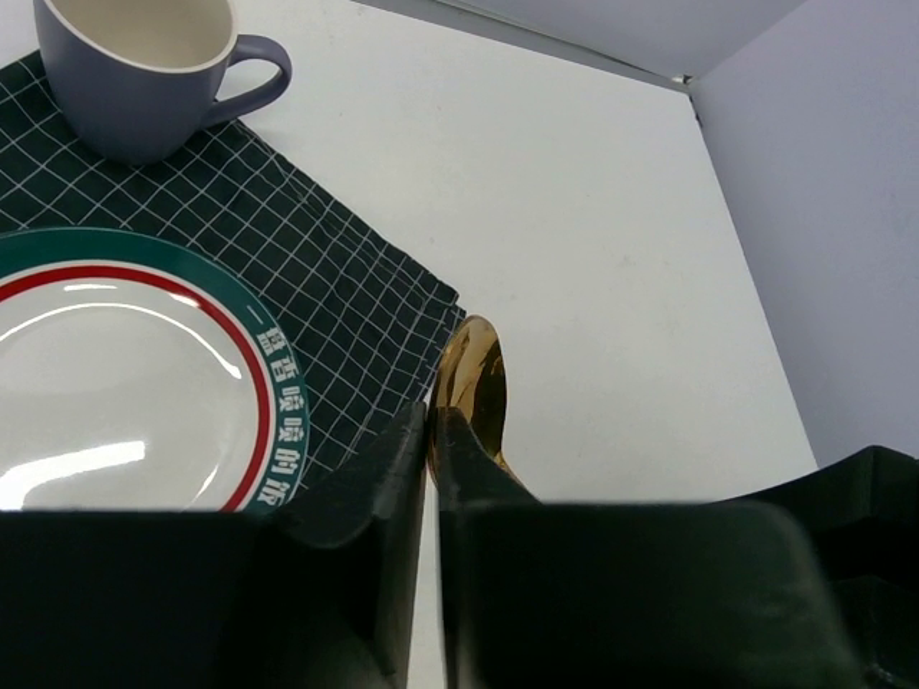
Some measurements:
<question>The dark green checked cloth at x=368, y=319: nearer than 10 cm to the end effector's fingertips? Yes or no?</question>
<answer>no</answer>
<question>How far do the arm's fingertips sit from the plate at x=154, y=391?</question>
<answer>21.2 cm</answer>
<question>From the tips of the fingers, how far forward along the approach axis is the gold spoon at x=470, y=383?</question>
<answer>1.0 cm</answer>
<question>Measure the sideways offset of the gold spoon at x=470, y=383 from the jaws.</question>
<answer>right: 1.0 cm</answer>
